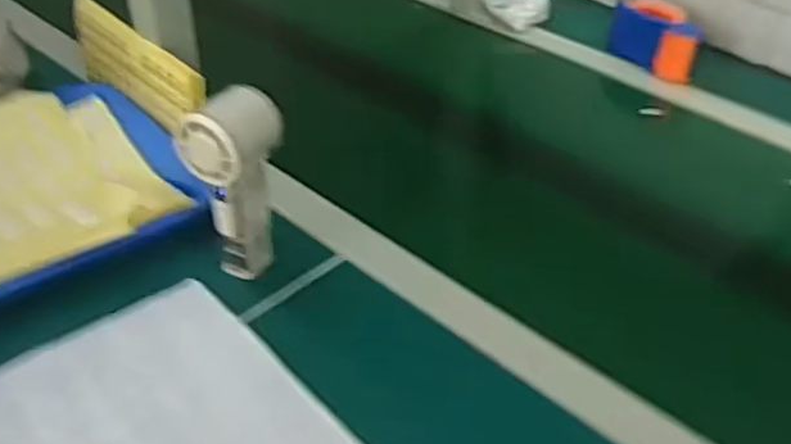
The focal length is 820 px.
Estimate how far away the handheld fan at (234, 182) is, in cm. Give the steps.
Edge pixels: (241, 85), (226, 272)
True span ≈ 14.3 cm
Span in the image = √((241 - 226)² + (272 - 85)²) = 188 px
Distance = focal length × true span / span in the image = 820 × 14.3 / 188 = 62.4 cm
